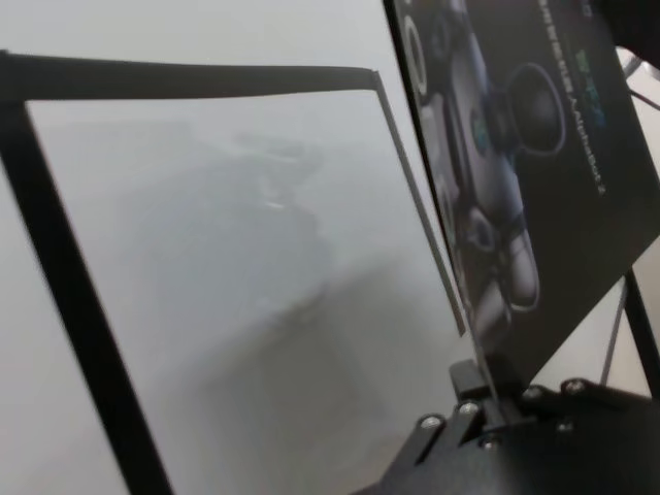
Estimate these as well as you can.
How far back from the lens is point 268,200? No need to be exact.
16 inches

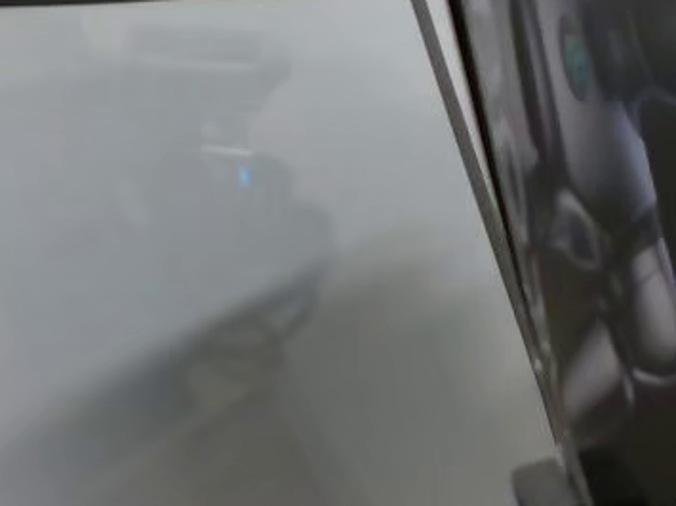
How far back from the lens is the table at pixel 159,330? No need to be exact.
14 inches

